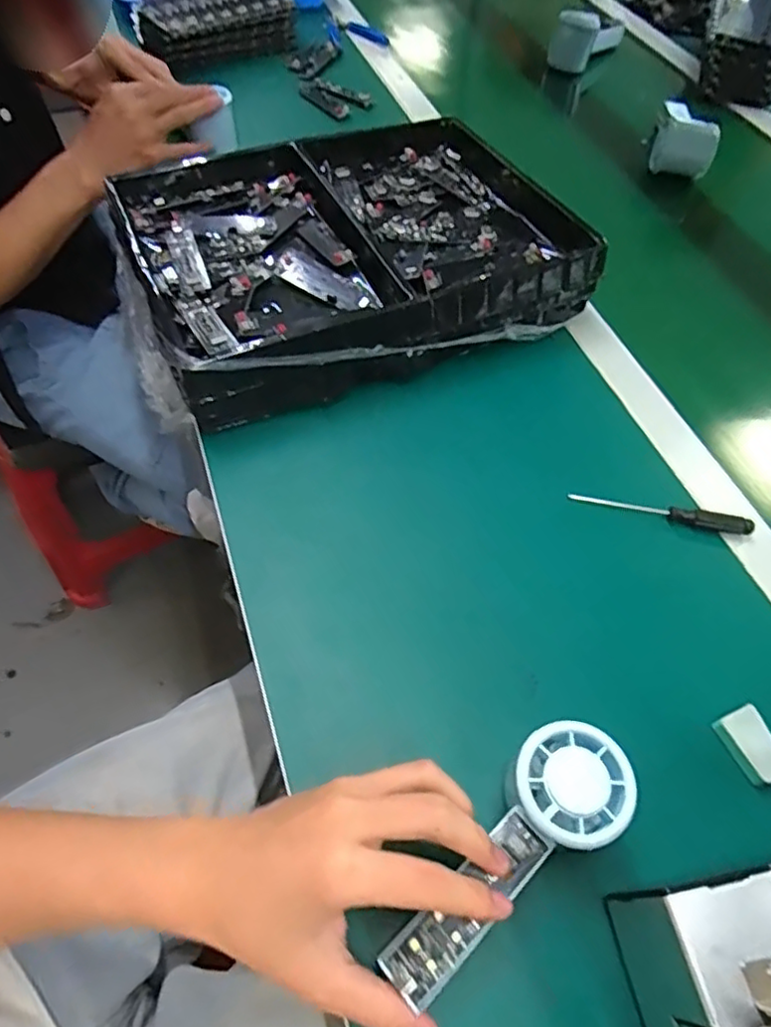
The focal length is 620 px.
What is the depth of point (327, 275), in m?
0.530
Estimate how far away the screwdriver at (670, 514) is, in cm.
46.5
